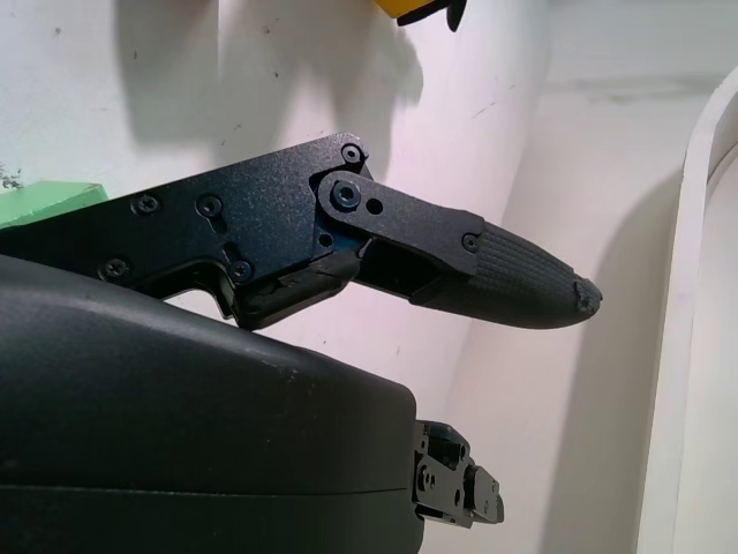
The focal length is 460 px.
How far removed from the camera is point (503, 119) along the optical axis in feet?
2.243

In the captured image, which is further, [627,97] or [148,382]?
[627,97]

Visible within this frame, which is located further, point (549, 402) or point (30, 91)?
point (549, 402)

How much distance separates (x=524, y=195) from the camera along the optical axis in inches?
40.69

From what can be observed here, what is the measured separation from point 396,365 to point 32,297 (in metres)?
0.461

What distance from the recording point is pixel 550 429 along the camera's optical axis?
747mm

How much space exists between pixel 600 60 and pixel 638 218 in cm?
49.3

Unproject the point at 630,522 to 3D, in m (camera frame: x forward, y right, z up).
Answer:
(0.663, 0.371, -0.360)

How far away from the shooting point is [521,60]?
723 mm

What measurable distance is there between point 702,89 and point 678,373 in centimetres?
77.2

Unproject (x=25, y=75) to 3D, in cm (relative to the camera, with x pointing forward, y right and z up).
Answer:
(17.5, -13.7, 7.9)

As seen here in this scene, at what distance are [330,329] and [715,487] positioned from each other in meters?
0.629

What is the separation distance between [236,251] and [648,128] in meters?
1.184

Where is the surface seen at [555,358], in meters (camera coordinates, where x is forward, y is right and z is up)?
(0.808, 0.315, -0.143)

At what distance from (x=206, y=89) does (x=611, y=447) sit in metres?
0.761

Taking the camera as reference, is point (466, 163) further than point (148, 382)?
Yes

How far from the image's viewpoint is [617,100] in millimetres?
1081

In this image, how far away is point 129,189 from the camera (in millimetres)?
216

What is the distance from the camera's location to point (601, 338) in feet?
2.664

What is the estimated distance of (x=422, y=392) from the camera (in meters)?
0.580

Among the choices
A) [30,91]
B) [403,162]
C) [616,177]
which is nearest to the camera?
[30,91]

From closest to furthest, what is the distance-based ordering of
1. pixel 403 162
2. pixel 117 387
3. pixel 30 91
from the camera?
pixel 117 387 < pixel 30 91 < pixel 403 162

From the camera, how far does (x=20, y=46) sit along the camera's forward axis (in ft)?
0.564
